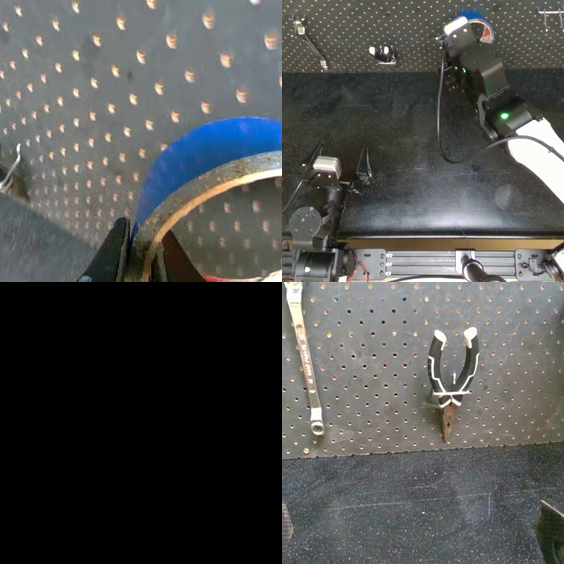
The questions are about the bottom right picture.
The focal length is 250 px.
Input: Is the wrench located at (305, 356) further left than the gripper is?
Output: yes
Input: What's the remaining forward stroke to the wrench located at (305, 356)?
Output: ~23.1 centimeters
